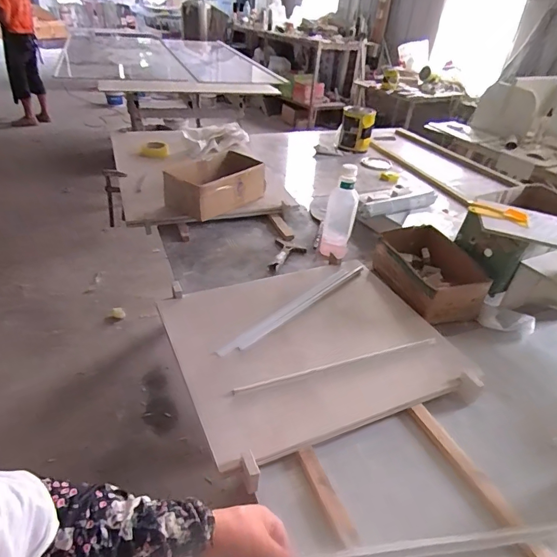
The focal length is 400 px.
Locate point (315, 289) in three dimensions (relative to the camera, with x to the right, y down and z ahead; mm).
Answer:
(86, 28, 944)

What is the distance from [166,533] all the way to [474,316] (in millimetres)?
797

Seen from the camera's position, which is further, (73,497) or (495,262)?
(495,262)

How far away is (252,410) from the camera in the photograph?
651 millimetres

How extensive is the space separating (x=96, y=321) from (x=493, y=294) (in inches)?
69.11

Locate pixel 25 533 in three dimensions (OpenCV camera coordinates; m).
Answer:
(-0.218, 0.220, 0.327)

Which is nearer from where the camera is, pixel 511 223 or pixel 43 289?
pixel 511 223

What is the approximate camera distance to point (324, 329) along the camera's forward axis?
83.0cm

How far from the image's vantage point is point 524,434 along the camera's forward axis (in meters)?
0.70

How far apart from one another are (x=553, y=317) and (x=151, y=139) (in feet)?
4.82

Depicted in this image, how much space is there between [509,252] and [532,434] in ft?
1.25

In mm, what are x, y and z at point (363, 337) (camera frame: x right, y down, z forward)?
(171, 121, 815)

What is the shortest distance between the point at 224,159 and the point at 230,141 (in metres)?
0.36

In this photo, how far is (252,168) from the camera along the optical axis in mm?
1258

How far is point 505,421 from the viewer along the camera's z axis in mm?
717

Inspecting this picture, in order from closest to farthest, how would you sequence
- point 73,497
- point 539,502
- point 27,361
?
point 73,497 → point 539,502 → point 27,361

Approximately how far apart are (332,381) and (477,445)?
10.20 inches

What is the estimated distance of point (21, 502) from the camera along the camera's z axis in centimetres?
33.5

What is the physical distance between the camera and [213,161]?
1296 millimetres

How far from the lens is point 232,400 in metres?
0.66

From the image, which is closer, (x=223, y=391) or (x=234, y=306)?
(x=223, y=391)

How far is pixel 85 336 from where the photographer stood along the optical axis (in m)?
1.89

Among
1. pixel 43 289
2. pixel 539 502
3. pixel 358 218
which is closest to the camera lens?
pixel 539 502
